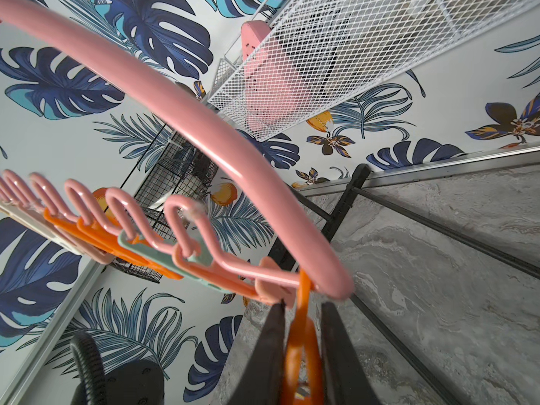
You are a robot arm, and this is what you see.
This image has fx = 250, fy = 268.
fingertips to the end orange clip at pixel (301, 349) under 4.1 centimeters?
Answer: yes
